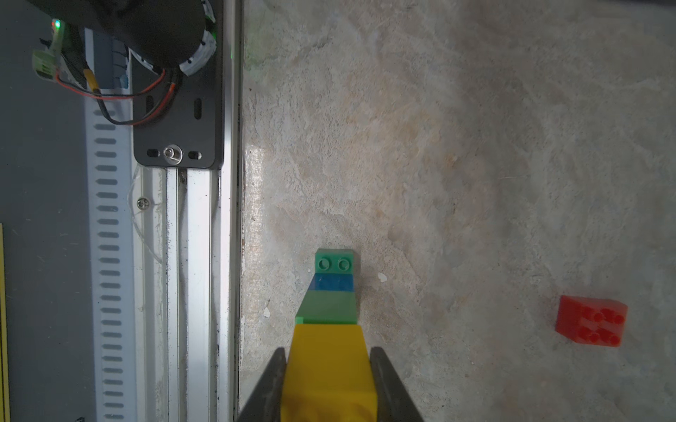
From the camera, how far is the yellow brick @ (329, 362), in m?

0.086m

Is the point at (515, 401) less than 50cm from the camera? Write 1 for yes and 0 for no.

1

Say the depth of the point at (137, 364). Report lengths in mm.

224mm

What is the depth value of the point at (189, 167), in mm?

200mm

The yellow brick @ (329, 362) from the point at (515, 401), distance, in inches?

9.6in

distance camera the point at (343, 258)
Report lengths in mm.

195mm

